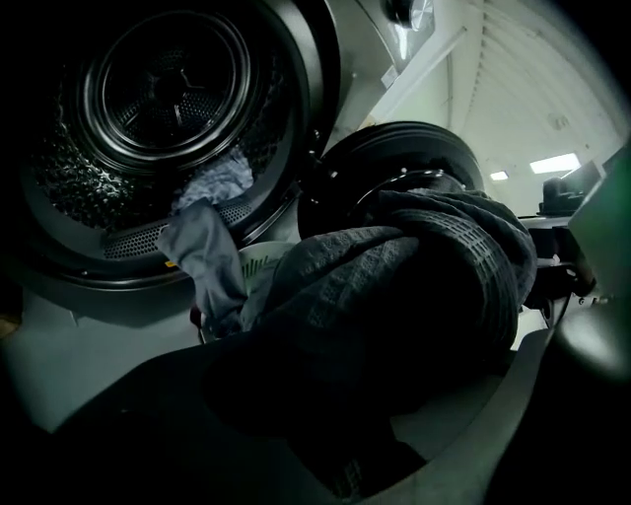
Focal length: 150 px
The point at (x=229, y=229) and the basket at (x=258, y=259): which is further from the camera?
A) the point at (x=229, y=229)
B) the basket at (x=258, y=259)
B
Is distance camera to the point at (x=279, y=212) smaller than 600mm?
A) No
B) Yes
B
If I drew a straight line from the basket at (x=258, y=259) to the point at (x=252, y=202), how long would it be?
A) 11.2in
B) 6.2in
B
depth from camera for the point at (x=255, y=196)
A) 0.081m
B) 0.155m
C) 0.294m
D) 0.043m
C
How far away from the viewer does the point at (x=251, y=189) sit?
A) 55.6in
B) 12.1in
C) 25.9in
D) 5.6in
B
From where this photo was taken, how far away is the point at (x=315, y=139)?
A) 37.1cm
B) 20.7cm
B
